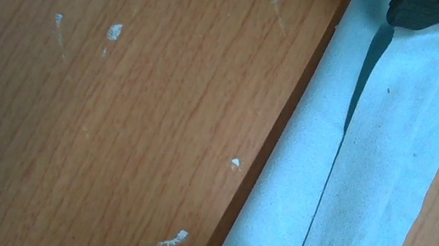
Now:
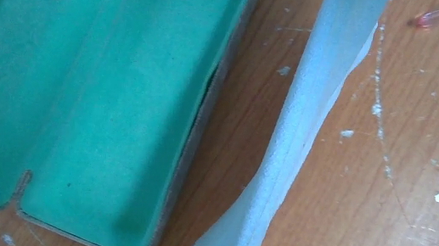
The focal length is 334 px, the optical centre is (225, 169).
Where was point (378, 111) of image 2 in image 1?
out of view
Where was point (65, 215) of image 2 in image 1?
out of view
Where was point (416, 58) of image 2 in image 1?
out of view
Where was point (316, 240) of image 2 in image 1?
[170, 90]
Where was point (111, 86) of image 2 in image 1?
out of view
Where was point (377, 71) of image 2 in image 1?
out of view
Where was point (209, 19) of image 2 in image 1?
out of view
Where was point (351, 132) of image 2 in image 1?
out of view
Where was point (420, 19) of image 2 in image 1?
out of view
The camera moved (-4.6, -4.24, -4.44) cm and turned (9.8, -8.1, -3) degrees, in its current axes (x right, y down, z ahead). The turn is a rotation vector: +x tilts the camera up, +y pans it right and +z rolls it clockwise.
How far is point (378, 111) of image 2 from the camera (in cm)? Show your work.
Same point in image 1: out of view, so can't triangulate
Estimated depth ≈ 17.2 cm
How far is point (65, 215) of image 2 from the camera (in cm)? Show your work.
Same point in image 1: out of view, so can't triangulate
Estimated depth ≈ 15.5 cm
